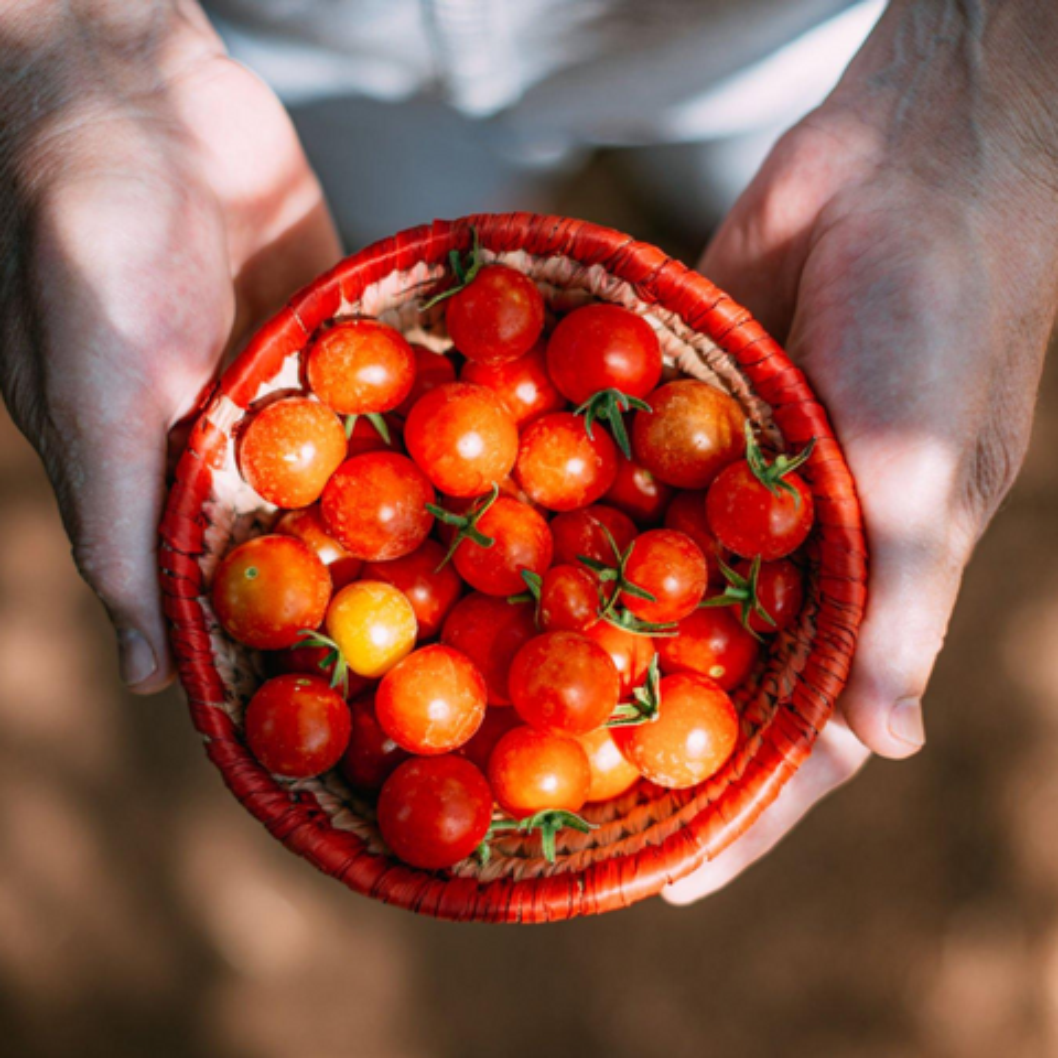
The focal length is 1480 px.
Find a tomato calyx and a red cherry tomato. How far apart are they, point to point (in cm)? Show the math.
Tomato calyx: pixel (536, 825), depth ≈ 34.9 cm
Red cherry tomato: pixel (684, 735), depth ≈ 34.3 cm
Offset in the image plane ≈ 4.1 cm
Depth offset = 34.9 - 34.3 = 0.6 cm
Total distance = √(offset in the image plane² + depth offset²) = √(4.1² + 0.6²) = 4.1 cm
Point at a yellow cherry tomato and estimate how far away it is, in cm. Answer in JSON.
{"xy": [371, 627], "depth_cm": 35.0}
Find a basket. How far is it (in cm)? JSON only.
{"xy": [638, 816], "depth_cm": 36.2}
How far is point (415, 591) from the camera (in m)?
0.367
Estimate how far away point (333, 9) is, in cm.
38.4
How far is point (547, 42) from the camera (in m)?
0.395
